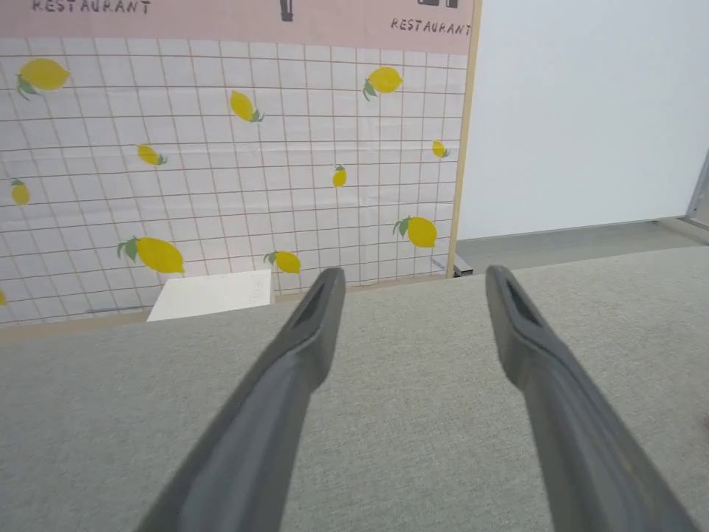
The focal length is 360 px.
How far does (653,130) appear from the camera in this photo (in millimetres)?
980

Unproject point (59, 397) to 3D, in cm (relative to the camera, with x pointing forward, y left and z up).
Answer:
(26.2, 19.6, -8.8)

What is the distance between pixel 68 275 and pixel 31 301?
0.091 m

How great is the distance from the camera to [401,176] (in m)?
0.748

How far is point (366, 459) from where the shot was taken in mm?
204

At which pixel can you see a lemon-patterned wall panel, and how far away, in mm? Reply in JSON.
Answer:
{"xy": [186, 148], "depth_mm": 657}

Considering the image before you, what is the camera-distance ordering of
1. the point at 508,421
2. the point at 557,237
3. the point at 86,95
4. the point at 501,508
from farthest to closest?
1. the point at 557,237
2. the point at 86,95
3. the point at 508,421
4. the point at 501,508

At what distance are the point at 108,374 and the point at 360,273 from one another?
1.950 ft

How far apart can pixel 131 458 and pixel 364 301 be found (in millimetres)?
199

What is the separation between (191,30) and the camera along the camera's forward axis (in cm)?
57.8

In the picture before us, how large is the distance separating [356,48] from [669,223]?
1.302 m

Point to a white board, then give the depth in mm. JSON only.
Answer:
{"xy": [593, 111], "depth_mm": 918}

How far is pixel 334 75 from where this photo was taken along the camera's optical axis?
2.102 ft

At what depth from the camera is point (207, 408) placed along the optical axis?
24.5cm

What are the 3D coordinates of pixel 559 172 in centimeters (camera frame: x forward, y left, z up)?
(99.0, -59.0, 27.2)

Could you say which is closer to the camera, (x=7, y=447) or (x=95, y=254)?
(x=7, y=447)

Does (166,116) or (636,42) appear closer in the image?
(166,116)

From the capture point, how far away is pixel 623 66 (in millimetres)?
869

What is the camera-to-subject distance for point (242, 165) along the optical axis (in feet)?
2.257
